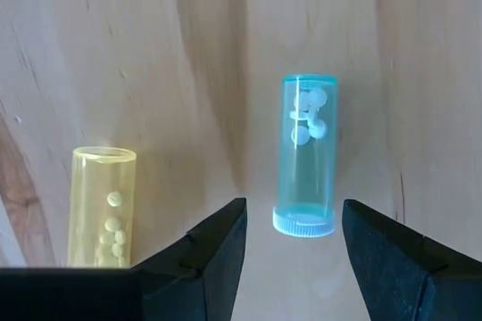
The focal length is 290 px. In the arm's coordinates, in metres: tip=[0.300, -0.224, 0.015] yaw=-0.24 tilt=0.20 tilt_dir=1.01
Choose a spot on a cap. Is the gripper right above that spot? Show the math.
Cap: at (304, 223)
Spot straight below the gripper: (300, 213)
Offset right in the picture ≈ 0.001 m
Offset up in the picture ≈ -0.004 m
Picture right, in the arm's axes = (cos(yaw), sin(yaw)) = (cos(-0.24), sin(-0.24)) = (0.971, -0.238)
Picture up, in the arm's axes = (-sin(yaw), cos(yaw)) = (0.238, 0.971)
Move = offset right × picture right + offset up × picture up = 0.001 × (0.971, -0.238) + (-0.004) × (0.238, 0.971) = (0.000, -0.004) m
New position = tip + move = (0.300, -0.224) + (0.000, -0.004) = (0.300, -0.228) m
Length of the move = √(0.000² + (-0.004)²) = 0.004 m
Lined up (within 0.02 m)? 0.004 < 0.02, so yes
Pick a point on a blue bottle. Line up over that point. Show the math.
Blue bottle: at (307, 167)
Spot straight below the gripper: (300, 213)
Offset right in the picture ≈ 0.003 m
Offset up in the picture ≈ 0.017 m
Picture right, in the arm's axes = (cos(yaw), sin(yaw)) = (cos(-0.24), sin(-0.24)) = (0.971, -0.238)
Picture up, in the arm's axes = (-sin(yaw), cos(yaw)) = (0.238, 0.971)
Move = offset right × picture right + offset up × picture up = 0.003 × (0.971, -0.238) + 0.017 × (0.238, 0.971) = (0.007, 0.016) m
New position = tip + move = (0.300, -0.224) + (0.007, 0.016) = (0.307, -0.208) m
Length of the move = √(0.007² + 0.016²) = 0.017 m
Lined up already (within 0.02 m)? 0.017 < 0.02, so yes
